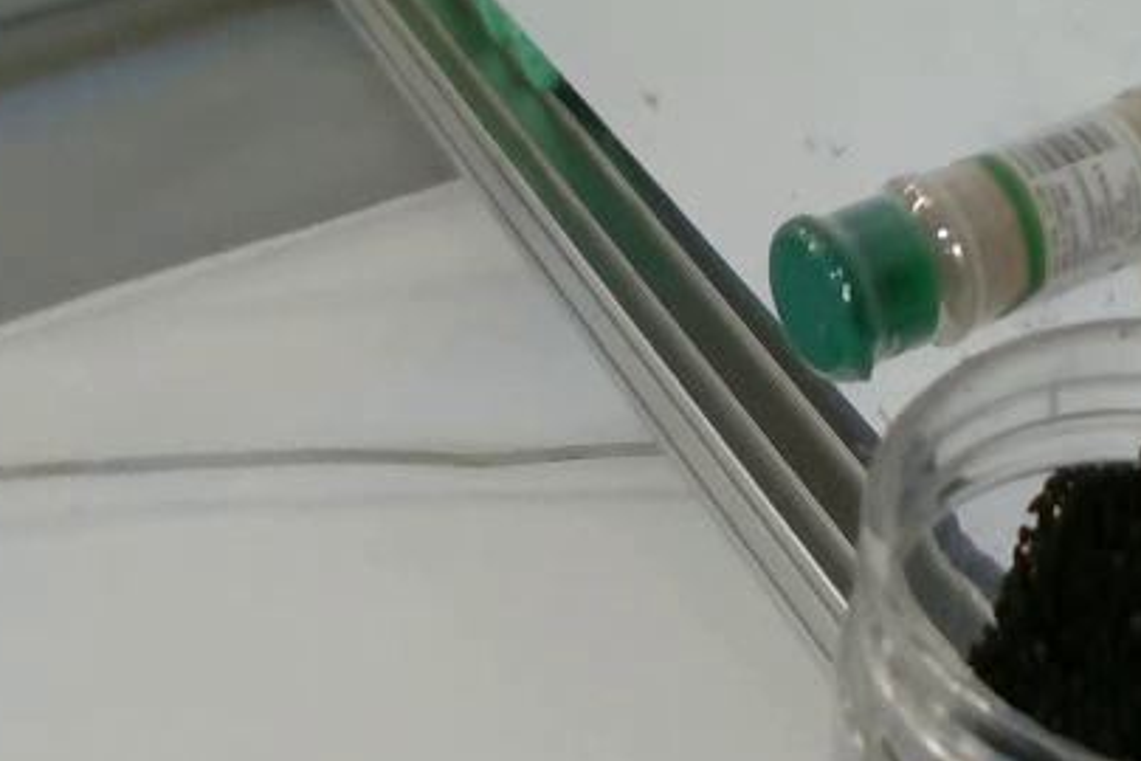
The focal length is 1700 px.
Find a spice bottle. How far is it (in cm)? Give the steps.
Position in the image: (897, 271)
Edge pixels: (974, 155), (1031, 299)
Size in the image = sqrt((1031 - 974)**2 + (299 - 155)**2) = 155 px
Real size ~ 3.4 cm
Distance = focal length * real size / size in the image = 1700 * 3.4 / 155 = 37.3 cm
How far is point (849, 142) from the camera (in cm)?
54.8
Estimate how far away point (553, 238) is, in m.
0.924
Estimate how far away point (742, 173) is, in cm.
63.4
